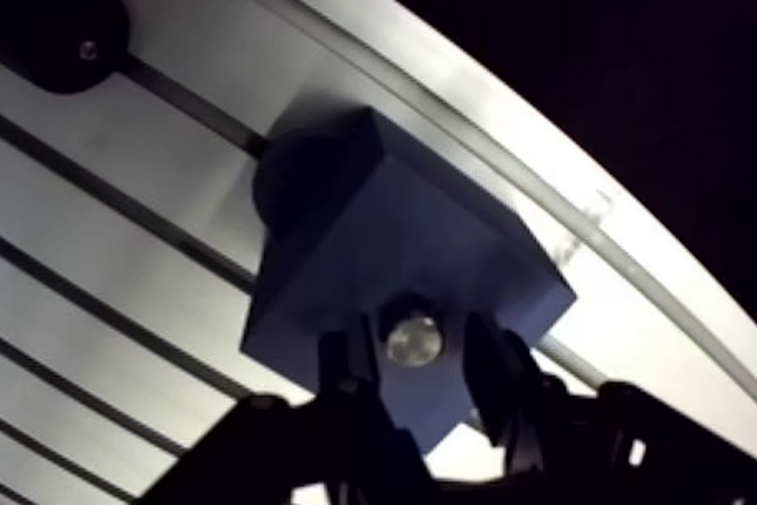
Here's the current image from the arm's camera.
What's the minimum gripper opening that fits around the bolt, in millimeters? Answer in a sentence.
Side to side, the width of the bolt is about 17mm.
I need the actual distance from the bolt near (412, 339) to the blue block near (395, 264), not the on-screen one. I need it in millimeters. Answer in a sentence.
The straight-line distance between the bolt and the blue block is 22mm.
